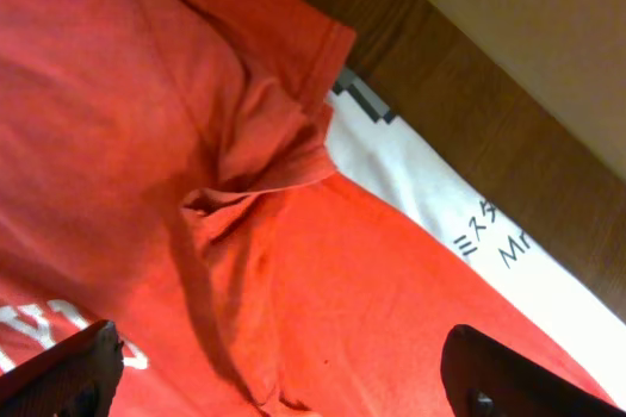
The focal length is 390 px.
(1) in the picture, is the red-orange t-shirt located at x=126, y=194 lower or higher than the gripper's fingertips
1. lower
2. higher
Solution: 2
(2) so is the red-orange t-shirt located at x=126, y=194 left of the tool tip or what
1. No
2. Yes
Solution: 2
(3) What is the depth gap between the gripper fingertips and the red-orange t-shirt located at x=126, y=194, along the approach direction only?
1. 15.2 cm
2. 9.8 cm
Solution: 2
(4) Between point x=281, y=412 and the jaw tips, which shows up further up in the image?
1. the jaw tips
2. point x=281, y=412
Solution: 1
